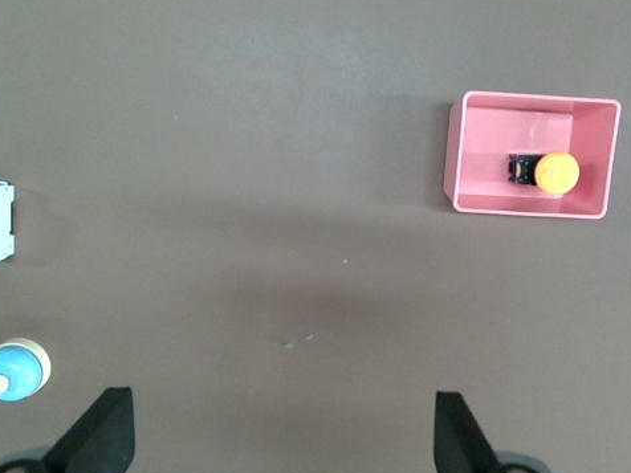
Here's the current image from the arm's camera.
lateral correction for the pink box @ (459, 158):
right
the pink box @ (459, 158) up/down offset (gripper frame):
up 7.8 cm
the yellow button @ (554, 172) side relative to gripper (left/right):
right
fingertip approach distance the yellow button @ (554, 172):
30.0 cm
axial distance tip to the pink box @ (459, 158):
31.3 cm
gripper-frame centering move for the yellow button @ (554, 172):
right 22.1 cm, up 6.6 cm
